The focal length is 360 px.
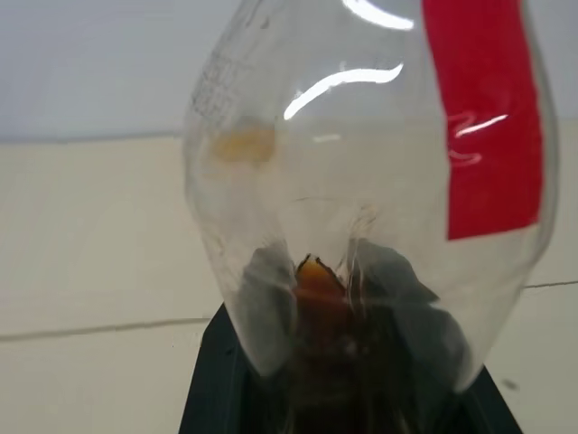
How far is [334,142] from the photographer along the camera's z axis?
211 millimetres

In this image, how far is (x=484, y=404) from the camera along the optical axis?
0.063m

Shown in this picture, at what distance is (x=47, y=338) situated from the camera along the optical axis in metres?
0.204

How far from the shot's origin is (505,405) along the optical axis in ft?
0.209

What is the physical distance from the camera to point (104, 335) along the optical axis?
0.206m

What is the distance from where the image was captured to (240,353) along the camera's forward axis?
0.213ft

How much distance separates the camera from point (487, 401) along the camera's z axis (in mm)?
63
